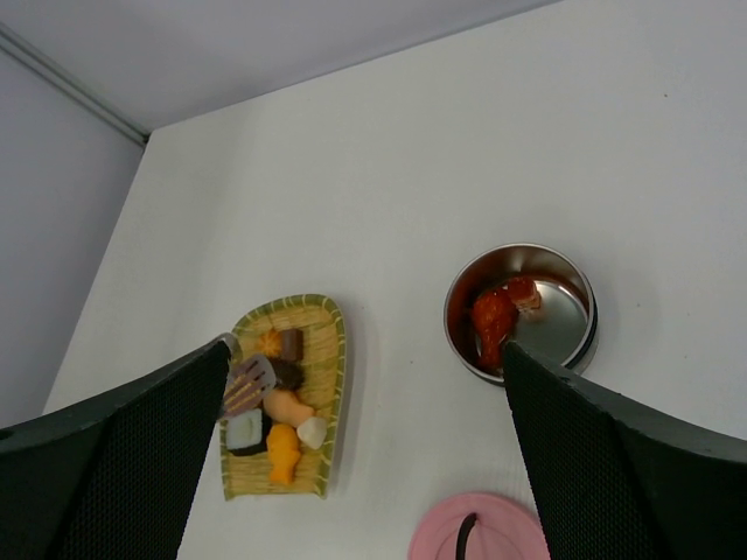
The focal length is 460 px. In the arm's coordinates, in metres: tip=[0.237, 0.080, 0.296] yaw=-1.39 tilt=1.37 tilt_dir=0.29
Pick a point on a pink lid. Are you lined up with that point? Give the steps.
Pink lid: pixel (507, 533)
Spot straight below the gripper: (530, 447)
Offset right in the picture: about -0.025 m
Offset up in the picture: about -0.064 m
Picture right, in the arm's axes = (cos(yaw), sin(yaw)) = (cos(-1.39), sin(-1.39)) = (0.180, -0.984)
Picture up, in the arm's axes = (-sin(yaw), cos(yaw)) = (0.984, 0.180)
Move = offset right * picture right + offset up * picture up = -0.025 * (0.180, -0.984) + (-0.064) * (0.984, 0.180) = (-0.067, 0.013) m
Target = tip + move = (0.237, 0.080) + (-0.067, 0.013) = (0.170, 0.093) m
Length of the move = sqrt((-0.067)^2 + 0.013^2) = 0.068 m
Lined up (within 0.02 m)? 0.068 >= 0.02, so no
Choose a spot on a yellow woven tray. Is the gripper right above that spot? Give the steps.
Yellow woven tray: pixel (312, 314)
Spot straight below the gripper: (530, 447)
Offset right in the picture: about -0.211 m
Offset up in the picture: about 0.153 m
Picture right, in the arm's axes = (cos(yaw), sin(yaw)) = (cos(-1.39), sin(-1.39)) = (0.180, -0.984)
Picture up, in the arm's axes = (-sin(yaw), cos(yaw)) = (0.984, 0.180)
Move = offset right * picture right + offset up * picture up = -0.211 * (0.180, -0.984) + 0.153 * (0.984, 0.180) = (0.113, 0.235) m
Target = tip + move = (0.237, 0.080) + (0.113, 0.235) = (0.350, 0.315) m
Length of the move = sqrt(0.113^2 + 0.235^2) = 0.261 m
Lined up (within 0.02 m)? 0.261 >= 0.02, so no
